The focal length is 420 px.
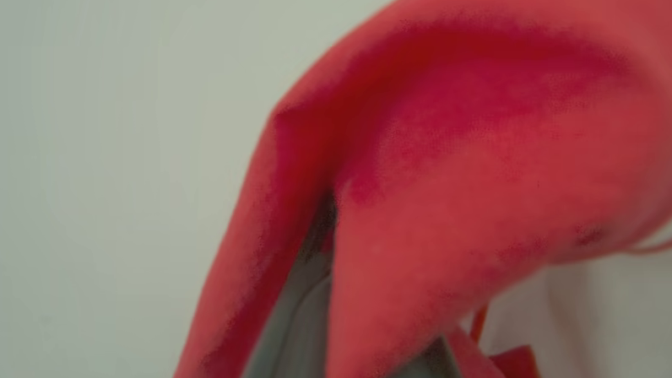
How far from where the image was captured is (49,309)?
283 mm

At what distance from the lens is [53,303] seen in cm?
28.1

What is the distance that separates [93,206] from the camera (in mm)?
268

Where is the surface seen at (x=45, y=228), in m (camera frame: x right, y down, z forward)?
(-0.193, 0.026, 0.270)

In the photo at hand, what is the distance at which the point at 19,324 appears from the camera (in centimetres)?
28.3

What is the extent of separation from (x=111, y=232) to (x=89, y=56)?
0.113 metres

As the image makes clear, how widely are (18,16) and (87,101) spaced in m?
0.060

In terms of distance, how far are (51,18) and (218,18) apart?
9.9cm

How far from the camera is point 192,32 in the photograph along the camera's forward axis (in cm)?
25.9

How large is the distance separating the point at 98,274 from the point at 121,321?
0.112ft

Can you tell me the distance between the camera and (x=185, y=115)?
262 mm

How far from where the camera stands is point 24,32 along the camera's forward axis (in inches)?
9.45

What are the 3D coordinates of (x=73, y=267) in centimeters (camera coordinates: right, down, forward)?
(-17.6, 5.3, 27.4)

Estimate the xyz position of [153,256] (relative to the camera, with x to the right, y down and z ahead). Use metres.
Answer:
(-0.117, 0.044, 0.267)

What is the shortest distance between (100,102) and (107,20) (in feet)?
0.168

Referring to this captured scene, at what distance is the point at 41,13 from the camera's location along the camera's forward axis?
24.1 centimetres

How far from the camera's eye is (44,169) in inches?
10.38
